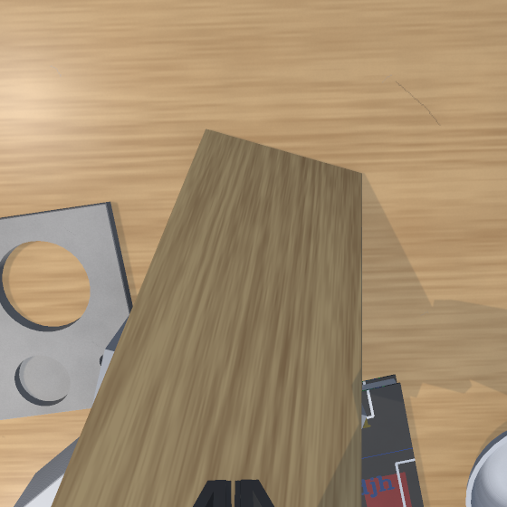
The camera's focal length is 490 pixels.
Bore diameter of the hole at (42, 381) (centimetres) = 3.3
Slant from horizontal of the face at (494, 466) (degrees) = 1
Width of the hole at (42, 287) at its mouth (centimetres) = 5.4
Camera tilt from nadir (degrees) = 13
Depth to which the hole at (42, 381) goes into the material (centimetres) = 0.6
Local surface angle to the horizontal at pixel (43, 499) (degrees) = 1
